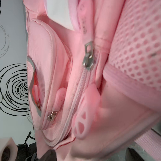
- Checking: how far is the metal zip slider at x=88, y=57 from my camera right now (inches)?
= 3.0
